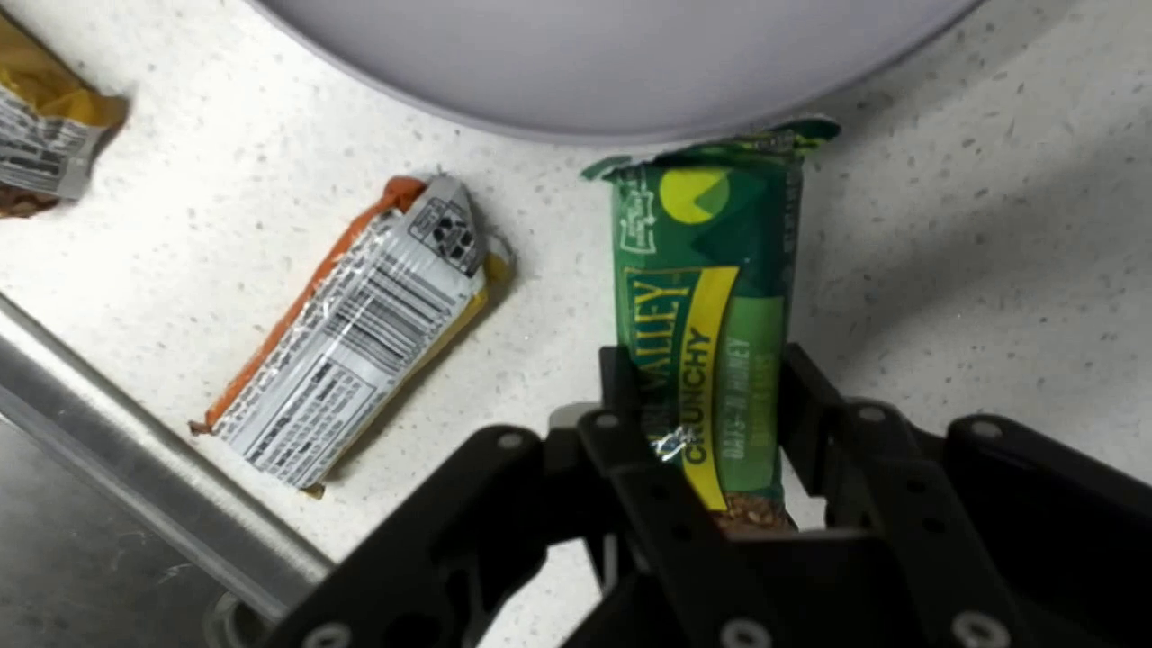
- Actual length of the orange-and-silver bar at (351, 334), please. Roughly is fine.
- 4 in
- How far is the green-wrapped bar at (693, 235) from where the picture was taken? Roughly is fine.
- 5 in
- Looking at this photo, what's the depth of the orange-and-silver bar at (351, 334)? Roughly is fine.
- 7 in
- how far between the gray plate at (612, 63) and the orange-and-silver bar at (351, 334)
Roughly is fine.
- 4 in
